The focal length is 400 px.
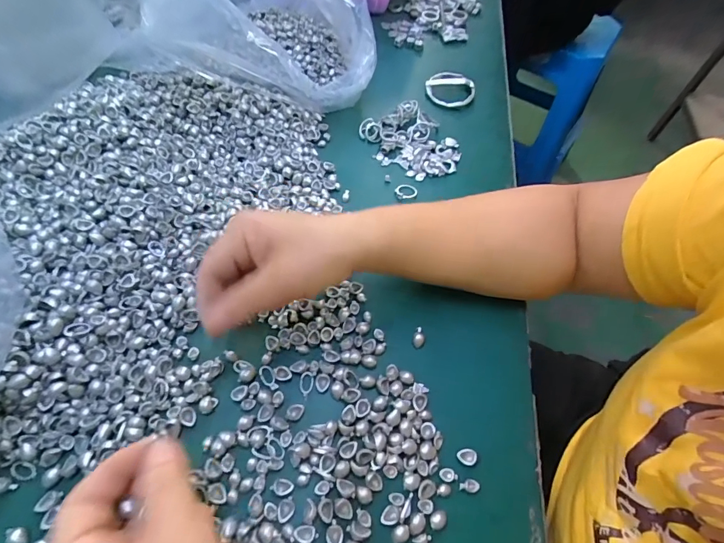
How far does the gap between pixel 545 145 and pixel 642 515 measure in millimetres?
1112

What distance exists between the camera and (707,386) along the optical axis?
0.214 m

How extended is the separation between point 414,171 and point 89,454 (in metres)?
0.353

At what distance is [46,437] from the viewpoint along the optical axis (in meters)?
0.256

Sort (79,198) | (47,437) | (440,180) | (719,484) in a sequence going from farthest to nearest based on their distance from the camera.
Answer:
(440,180), (79,198), (47,437), (719,484)

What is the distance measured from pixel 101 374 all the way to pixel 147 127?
0.786 ft

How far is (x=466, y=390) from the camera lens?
0.983 ft

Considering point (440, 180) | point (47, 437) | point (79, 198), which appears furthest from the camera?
point (440, 180)

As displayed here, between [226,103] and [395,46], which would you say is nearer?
[226,103]

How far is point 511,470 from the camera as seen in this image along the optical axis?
0.270m

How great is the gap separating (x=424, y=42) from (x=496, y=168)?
0.740 ft

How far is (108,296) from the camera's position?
0.983 ft

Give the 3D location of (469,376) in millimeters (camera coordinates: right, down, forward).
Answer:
(82, 80, 305)

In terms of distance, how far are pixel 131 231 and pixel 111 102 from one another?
0.469 feet

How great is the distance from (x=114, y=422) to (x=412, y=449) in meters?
0.197

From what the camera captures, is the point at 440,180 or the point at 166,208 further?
the point at 440,180

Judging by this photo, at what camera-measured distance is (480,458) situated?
0.271 m

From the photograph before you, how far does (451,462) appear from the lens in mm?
267

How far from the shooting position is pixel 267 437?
0.270m

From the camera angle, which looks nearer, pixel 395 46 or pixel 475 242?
pixel 475 242

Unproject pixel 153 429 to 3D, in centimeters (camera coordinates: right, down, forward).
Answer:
(-13.8, 10.5, 26.6)

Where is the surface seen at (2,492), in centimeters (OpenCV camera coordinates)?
(-21.7, 13.4, 24.2)

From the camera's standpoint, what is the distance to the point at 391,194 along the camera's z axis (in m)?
0.399
